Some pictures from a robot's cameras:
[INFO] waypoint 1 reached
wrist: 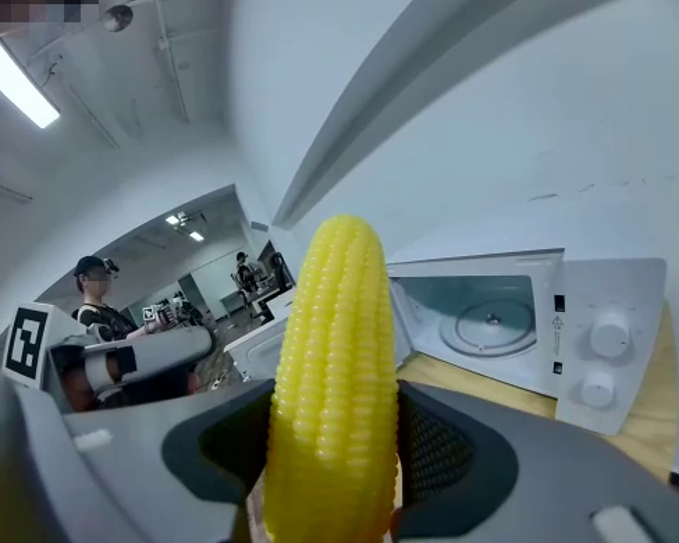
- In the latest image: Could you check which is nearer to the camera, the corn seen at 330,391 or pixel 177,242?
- The corn seen at 330,391.
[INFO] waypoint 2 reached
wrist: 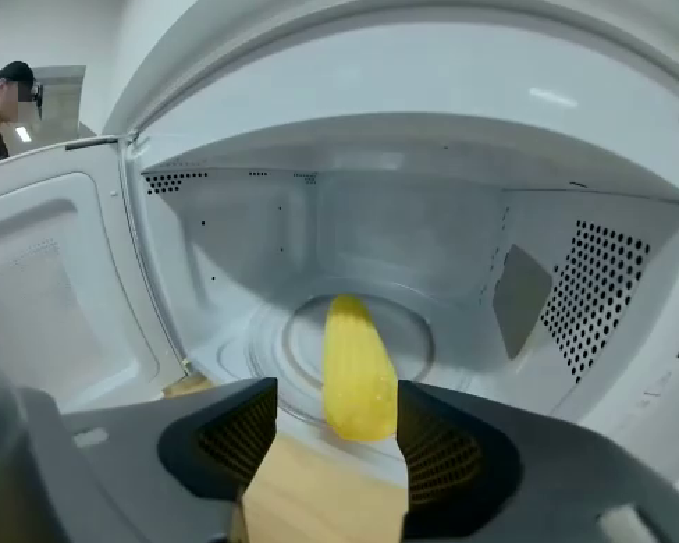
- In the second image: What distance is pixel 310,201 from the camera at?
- 34.5 cm.
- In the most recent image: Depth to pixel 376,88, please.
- 4.2 cm.
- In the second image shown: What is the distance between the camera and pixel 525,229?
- 15.3 cm.
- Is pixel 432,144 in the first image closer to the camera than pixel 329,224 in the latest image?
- No.
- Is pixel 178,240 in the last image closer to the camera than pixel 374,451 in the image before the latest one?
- No.
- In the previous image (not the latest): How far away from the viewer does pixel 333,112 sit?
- 66.0 cm.
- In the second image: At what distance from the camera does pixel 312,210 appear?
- 35.5 cm.
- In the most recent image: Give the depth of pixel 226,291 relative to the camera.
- 24.1 cm.
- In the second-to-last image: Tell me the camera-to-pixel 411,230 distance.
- 82.5 cm.
